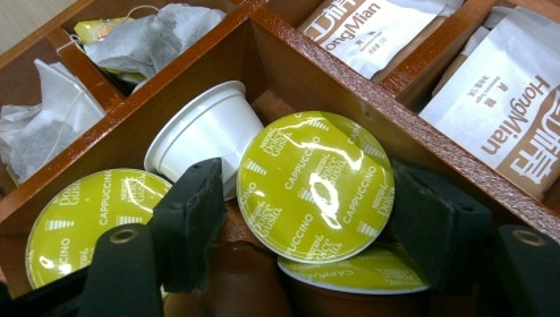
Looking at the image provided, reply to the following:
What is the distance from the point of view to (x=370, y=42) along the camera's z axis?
117mm

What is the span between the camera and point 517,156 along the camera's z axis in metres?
0.091

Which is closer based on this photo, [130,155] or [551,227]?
[551,227]

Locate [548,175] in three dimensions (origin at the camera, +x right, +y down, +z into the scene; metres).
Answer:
(0.084, 0.005, 0.089)

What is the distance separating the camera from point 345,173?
0.313 ft

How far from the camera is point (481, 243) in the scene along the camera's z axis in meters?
0.061

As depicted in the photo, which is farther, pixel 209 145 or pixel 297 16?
pixel 297 16

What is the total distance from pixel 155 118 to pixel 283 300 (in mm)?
79

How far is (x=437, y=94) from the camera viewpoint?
99 mm

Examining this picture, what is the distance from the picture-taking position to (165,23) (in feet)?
0.395

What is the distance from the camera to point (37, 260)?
9.3 centimetres

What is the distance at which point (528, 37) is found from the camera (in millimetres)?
98

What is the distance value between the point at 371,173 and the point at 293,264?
0.126ft

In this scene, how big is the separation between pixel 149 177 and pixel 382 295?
0.089m

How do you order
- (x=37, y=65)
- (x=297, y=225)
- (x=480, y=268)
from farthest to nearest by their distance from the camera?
1. (x=37, y=65)
2. (x=297, y=225)
3. (x=480, y=268)

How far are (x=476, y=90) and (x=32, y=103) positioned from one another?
0.607ft

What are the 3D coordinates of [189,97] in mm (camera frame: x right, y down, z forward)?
(-36, -24, 114)
